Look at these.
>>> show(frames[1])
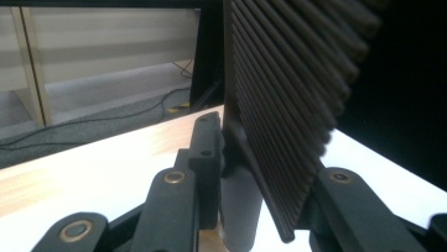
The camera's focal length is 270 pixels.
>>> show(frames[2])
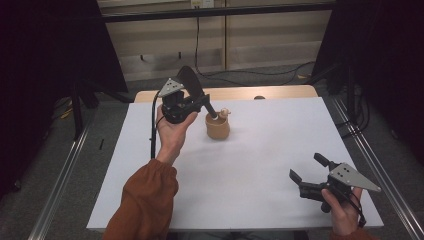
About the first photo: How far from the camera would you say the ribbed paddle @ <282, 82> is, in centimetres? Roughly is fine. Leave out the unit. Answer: 6
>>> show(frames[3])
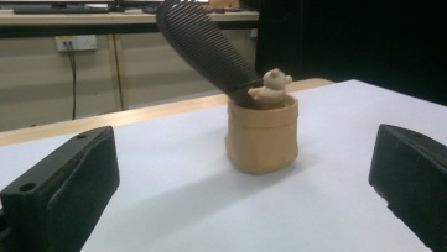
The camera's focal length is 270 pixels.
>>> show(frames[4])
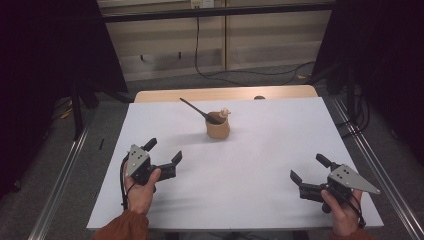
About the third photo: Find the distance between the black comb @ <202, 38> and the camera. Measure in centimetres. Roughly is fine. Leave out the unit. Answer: 22
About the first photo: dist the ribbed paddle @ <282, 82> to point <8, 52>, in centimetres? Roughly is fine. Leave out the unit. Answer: 139
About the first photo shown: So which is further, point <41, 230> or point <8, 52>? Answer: point <8, 52>
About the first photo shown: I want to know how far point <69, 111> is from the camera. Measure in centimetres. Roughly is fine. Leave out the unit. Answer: 145
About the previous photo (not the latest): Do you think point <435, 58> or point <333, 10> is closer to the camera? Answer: point <435, 58>
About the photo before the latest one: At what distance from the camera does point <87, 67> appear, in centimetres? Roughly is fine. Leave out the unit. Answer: 129
